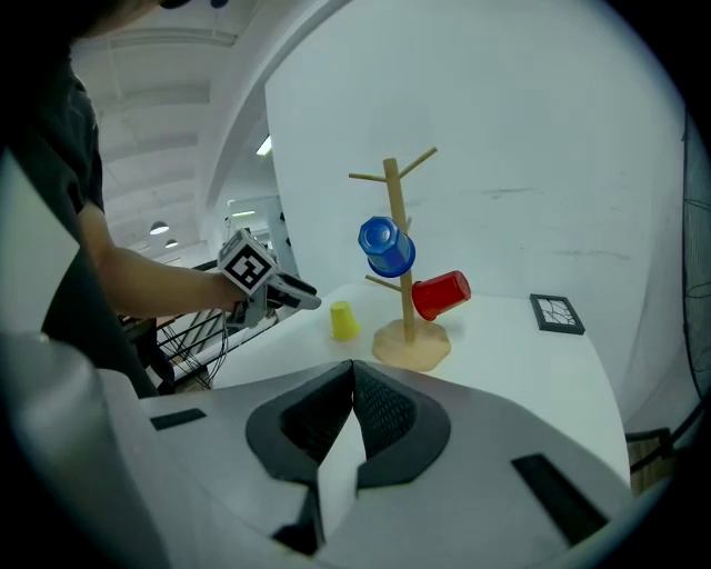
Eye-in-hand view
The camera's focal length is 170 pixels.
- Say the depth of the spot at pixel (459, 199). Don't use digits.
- thirty-nine centimetres
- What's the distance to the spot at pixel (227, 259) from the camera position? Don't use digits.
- twenty-one centimetres
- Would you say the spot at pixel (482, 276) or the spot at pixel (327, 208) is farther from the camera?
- the spot at pixel (327, 208)
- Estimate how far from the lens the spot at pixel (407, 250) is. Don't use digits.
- twenty-two centimetres
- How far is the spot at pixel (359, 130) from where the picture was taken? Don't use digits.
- forty-eight centimetres
